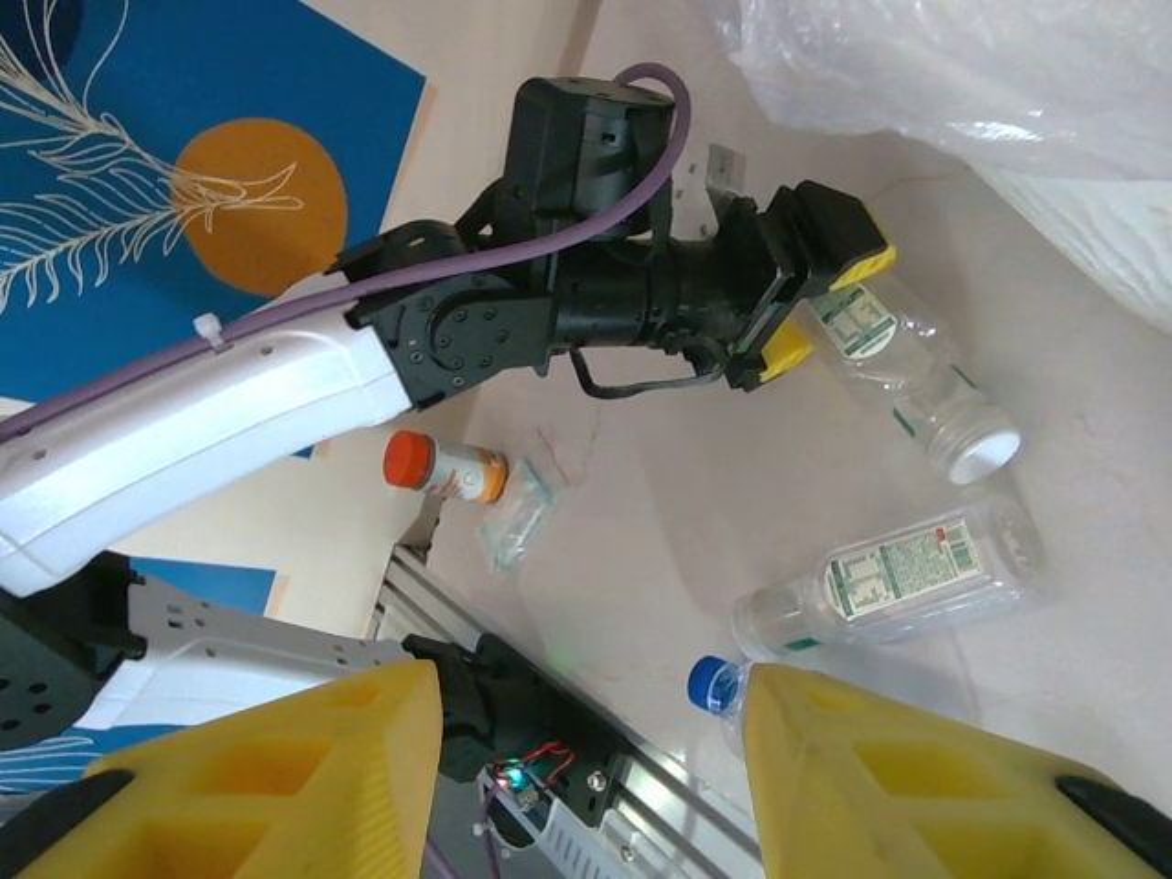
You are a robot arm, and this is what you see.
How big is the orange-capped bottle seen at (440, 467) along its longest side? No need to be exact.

about 0.12 m

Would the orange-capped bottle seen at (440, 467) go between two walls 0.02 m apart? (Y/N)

N

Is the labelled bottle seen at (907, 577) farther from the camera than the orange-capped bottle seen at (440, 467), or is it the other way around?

the orange-capped bottle

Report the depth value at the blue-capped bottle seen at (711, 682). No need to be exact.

about 0.43 m

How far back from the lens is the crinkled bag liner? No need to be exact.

about 0.15 m

